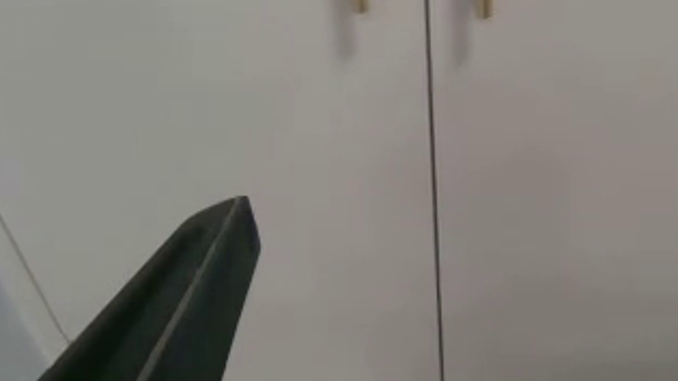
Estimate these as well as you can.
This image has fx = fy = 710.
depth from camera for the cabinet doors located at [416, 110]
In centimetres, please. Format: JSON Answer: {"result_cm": 51.5}
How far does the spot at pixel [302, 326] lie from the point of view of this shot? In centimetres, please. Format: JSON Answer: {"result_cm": 67.7}
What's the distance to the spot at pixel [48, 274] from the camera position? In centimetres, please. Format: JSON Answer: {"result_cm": 71.1}
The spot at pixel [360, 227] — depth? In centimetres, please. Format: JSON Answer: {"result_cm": 59.0}
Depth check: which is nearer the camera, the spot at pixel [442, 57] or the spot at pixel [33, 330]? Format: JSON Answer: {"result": "spot at pixel [442, 57]"}
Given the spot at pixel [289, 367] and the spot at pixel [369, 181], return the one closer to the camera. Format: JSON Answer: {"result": "spot at pixel [369, 181]"}
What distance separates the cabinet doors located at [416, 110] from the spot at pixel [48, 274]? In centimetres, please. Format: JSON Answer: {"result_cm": 41.0}
